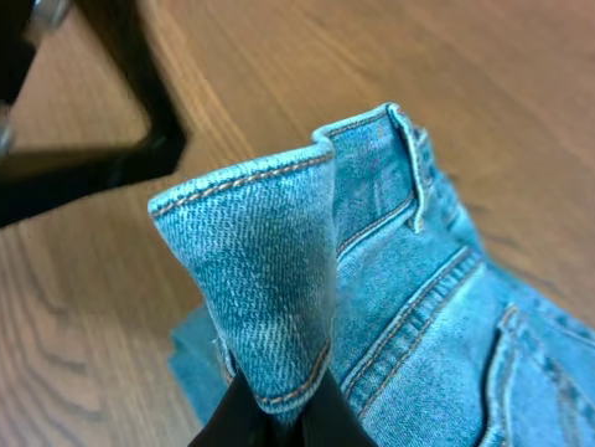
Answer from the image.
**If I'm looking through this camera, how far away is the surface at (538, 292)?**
roughly 10.4 inches

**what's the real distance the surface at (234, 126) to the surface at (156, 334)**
roughly 6.6 inches

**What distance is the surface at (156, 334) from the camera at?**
roughly 9.8 inches

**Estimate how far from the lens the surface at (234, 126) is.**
roughly 12.5 inches

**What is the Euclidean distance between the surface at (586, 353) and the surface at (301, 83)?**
roughly 10.8 inches

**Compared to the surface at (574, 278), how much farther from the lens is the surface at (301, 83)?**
roughly 2.7 inches

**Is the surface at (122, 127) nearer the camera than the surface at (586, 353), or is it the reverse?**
the surface at (586, 353)

